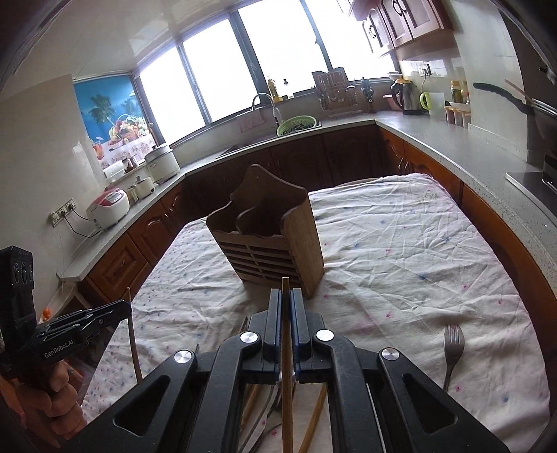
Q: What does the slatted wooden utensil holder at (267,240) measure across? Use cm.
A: 18.2 centimetres
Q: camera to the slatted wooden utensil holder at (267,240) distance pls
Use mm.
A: 264 millimetres
